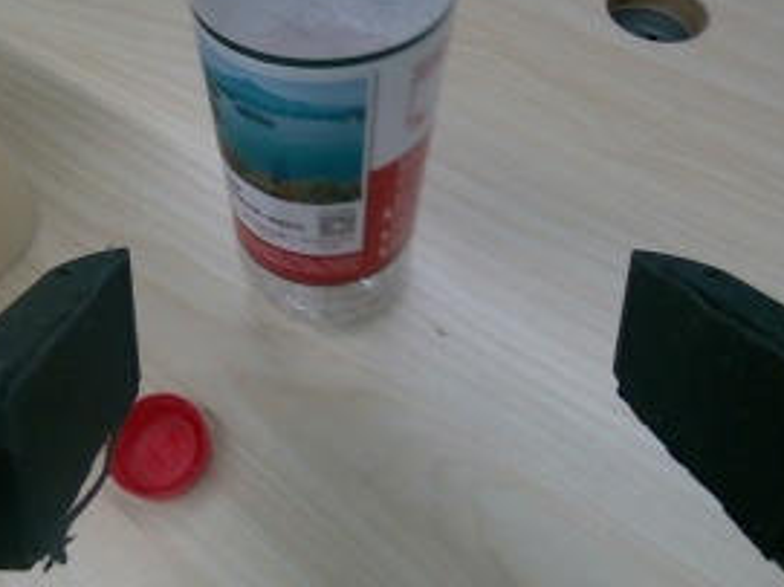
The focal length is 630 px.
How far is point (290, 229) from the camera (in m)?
0.176
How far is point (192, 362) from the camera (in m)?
0.226
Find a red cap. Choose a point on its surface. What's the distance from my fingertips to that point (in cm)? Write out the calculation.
Where the fingertips would meet: pixel (369, 276), depth ≈ 11.2 cm
Red cap: pixel (160, 455), depth ≈ 20.5 cm
Forward = object depth - fingertip depth = 20.5 - 11.2 = 9.3 cm
Right of the fingertips ≈ -6.1 cm
Down from the fingertips ≈ 6.4 cm
Total distance = sqrt(forward^2 + right^2 + down^2) = sqrt(9.3^2 + (-6.1)^2 + 6.4^2) = 12.8 cm
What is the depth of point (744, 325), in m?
0.073
